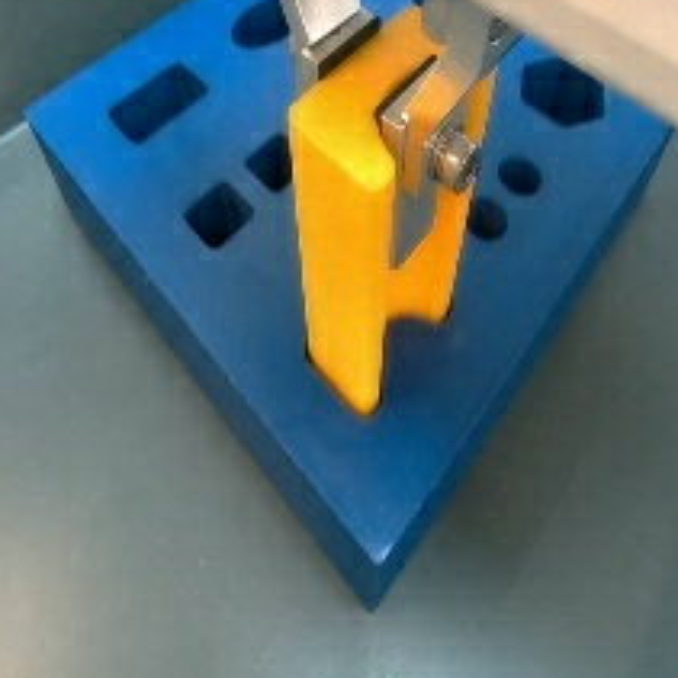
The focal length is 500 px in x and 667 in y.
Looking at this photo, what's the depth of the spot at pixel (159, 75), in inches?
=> 9.7 inches
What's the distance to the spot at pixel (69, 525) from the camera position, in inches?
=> 7.9 inches
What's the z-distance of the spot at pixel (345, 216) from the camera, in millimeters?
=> 118 millimeters
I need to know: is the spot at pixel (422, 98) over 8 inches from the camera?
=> No
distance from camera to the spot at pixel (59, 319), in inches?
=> 9.6 inches
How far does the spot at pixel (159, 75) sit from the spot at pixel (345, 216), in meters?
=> 0.174 meters
